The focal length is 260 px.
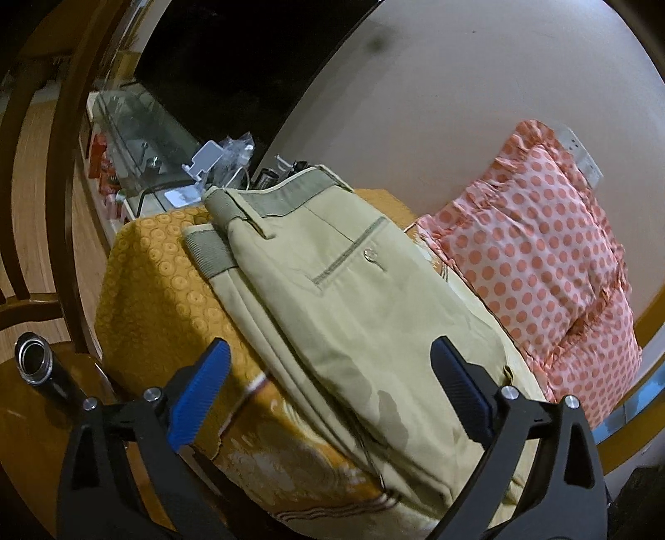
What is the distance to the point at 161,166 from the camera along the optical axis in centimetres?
63.6

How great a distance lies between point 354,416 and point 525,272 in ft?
1.717

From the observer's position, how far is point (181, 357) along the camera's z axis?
0.441 ft

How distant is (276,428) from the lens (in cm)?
11.0

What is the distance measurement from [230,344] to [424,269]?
18.9 cm

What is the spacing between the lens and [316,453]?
0.106 m

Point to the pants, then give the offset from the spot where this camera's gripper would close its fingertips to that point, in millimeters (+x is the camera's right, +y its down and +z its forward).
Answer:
(333, 316), offset (1, -10, 15)

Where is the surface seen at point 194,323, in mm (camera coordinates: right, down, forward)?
(-70, 26, 116)

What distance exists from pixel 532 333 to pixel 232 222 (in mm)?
622

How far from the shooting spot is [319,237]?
0.661 feet

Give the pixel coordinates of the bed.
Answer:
[158,291]

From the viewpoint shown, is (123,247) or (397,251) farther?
(397,251)

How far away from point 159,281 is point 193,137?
797 millimetres

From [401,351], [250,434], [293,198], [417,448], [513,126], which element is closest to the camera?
[417,448]

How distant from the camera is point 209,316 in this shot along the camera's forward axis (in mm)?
121

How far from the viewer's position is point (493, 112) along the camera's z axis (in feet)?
1.508

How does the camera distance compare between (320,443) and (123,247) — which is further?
(123,247)

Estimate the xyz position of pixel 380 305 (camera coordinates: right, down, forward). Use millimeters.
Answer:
(35, 24, 181)

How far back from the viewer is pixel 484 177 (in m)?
0.518
